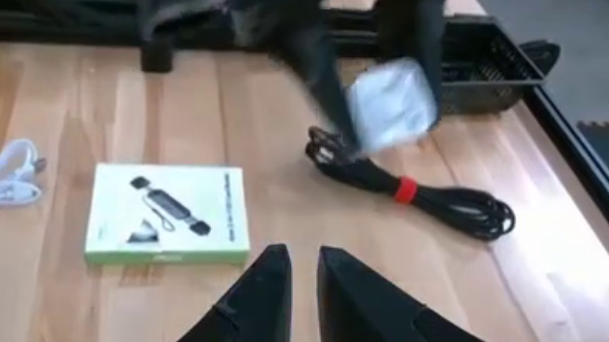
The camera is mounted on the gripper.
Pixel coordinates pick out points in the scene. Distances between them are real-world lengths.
Let me check the distance from the point at (423,39) to the point at (467,8). Roughly is fine. Say it as you would aloud.
five hundred thirty-six millimetres
what is distance between the point at (478,188) and the point at (2,223)
Roughly is fine. Say it as you would aloud.
four hundred three millimetres
Okay, the point at (259,73) versus the point at (59,322): which one's closer to the camera?
the point at (59,322)
Which one is farther, camera-wise: the point at (2,223) or the point at (538,109)?
the point at (538,109)
Work out whether the point at (467,8) or the point at (423,39) is the more distant one.
the point at (467,8)
